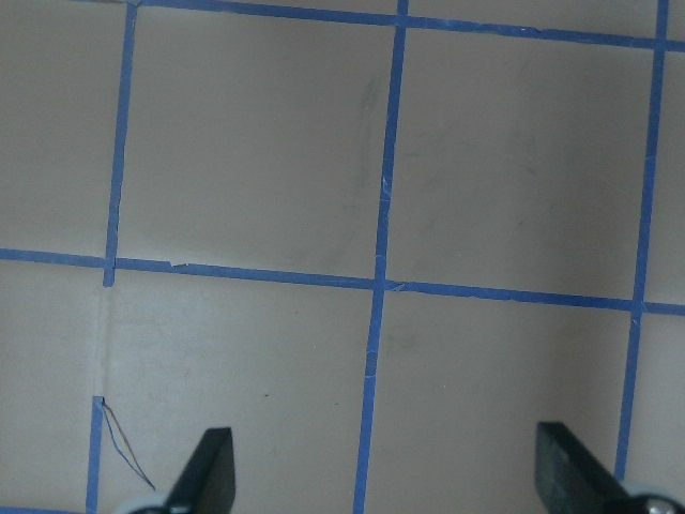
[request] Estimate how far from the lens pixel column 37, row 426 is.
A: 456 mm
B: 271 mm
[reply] A
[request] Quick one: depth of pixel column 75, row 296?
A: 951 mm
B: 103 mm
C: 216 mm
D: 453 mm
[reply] D
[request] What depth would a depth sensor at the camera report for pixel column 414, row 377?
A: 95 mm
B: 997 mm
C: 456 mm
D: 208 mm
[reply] C
